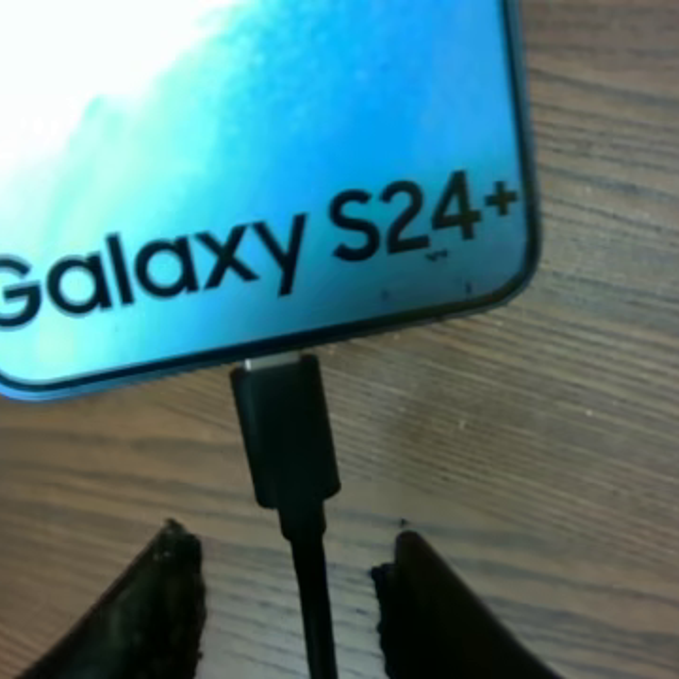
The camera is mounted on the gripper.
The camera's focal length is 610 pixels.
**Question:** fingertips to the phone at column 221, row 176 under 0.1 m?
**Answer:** Yes.

